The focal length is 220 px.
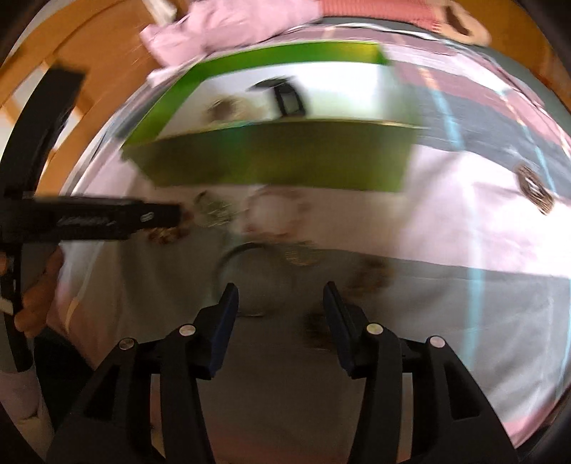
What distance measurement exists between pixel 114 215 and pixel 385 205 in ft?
0.622

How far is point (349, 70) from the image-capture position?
0.235 meters

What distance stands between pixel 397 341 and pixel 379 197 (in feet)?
0.437

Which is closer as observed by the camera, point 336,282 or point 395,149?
point 395,149

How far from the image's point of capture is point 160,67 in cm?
48.8

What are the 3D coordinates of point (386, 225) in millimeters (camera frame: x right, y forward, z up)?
(82, 159, 5)

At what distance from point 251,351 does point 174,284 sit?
90 millimetres

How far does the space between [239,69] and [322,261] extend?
0.304m

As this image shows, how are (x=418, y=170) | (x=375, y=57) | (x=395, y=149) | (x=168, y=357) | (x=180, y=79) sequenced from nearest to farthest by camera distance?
(x=168, y=357) < (x=395, y=149) < (x=418, y=170) < (x=375, y=57) < (x=180, y=79)

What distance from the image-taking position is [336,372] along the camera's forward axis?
0.400ft

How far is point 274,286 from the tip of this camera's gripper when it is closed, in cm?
3.0

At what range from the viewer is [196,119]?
0.288 m

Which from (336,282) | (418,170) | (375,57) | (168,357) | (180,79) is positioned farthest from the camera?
(180,79)

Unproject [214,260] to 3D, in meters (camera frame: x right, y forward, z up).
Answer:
(-0.057, 0.178, -0.023)

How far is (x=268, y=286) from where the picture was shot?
6.25 inches

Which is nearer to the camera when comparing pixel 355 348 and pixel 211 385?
pixel 355 348

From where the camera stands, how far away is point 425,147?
184 mm

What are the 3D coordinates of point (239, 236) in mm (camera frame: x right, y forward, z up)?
(-36, 183, -3)

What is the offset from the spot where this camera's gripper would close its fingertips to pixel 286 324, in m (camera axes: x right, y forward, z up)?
(0.002, 0.015, -0.027)

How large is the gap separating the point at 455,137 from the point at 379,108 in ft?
0.338

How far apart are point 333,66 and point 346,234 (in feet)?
0.802

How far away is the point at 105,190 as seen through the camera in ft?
0.902

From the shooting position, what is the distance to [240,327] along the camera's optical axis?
0.148 metres

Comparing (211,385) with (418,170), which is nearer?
(211,385)

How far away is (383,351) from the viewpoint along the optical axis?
6.2 cm

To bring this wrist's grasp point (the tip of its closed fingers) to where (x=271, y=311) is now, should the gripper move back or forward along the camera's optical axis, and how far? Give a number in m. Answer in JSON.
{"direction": "forward", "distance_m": 0.021}

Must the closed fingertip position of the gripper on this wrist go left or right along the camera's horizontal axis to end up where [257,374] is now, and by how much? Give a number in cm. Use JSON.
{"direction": "left", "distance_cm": 1.9}
